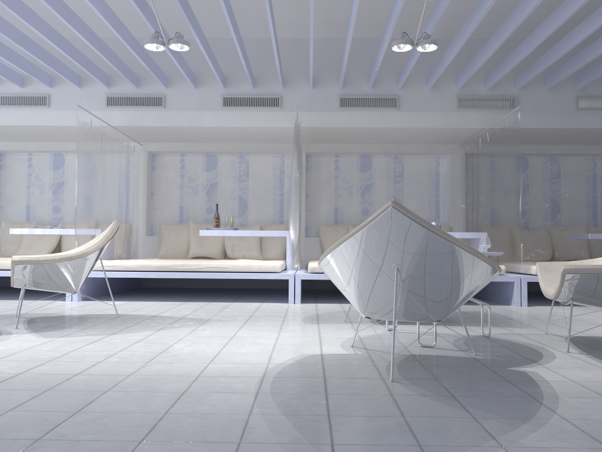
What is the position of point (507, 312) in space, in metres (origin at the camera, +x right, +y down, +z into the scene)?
(1.83, 0.76, 4.63)

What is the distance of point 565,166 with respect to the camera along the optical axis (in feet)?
24.1

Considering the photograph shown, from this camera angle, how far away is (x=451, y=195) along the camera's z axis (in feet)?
23.5

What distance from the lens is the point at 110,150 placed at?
240 inches

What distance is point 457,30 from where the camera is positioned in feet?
19.7

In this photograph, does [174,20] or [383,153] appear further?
[383,153]

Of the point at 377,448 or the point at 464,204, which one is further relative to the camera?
the point at 464,204

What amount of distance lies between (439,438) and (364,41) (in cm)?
555

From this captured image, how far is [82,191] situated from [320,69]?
3.05 metres

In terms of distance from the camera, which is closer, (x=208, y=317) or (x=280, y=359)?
(x=280, y=359)

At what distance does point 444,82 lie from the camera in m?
6.22

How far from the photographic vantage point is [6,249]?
7.07m

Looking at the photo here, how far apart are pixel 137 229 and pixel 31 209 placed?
1684 millimetres

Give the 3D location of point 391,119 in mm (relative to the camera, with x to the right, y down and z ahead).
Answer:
(1083, -1265, 6215)

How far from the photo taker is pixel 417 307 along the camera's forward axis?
2393 millimetres

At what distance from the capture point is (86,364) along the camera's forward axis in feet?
7.91

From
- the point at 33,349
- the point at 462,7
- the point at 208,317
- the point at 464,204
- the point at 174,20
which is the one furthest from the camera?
the point at 464,204

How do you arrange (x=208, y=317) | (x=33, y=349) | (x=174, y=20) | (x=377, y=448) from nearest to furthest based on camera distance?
(x=377, y=448), (x=33, y=349), (x=208, y=317), (x=174, y=20)

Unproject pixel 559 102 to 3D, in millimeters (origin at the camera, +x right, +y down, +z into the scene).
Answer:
(3067, -1469, 6189)

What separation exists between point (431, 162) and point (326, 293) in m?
2.54

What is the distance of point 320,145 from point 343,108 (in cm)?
108

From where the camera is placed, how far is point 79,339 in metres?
3.07

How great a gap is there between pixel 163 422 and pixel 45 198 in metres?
6.75
